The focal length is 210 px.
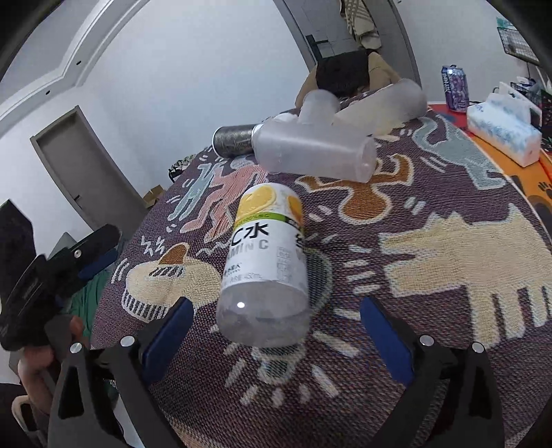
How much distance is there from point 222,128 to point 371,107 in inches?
13.58

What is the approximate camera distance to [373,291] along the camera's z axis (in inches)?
5.77

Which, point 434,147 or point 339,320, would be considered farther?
point 434,147

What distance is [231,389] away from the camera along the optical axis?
13.3 centimetres

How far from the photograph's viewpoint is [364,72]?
0.641 meters

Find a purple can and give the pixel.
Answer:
(455,88)

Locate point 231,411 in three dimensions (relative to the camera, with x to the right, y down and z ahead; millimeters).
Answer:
(-34, 135, 118)

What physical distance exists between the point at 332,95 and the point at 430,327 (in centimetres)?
46.6

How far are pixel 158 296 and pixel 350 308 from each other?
238 mm

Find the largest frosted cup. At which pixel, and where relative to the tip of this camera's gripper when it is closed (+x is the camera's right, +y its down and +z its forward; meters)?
(317, 152), offset (0.051, -0.141, 0.115)

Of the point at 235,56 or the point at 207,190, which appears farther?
the point at 235,56

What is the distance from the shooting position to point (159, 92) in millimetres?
1491

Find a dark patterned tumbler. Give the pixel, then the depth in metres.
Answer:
(235, 140), 0.434 metres

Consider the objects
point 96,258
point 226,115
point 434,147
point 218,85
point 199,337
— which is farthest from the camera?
point 226,115

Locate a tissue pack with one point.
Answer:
(504, 134)

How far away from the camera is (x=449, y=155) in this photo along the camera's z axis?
0.665ft

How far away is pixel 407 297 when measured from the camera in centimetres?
13.0

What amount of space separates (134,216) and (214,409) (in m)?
2.904

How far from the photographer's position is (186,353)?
171 mm

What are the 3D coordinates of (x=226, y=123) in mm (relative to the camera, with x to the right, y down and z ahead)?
(-459, -1047, 1724)

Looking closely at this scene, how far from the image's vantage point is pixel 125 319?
24.4cm
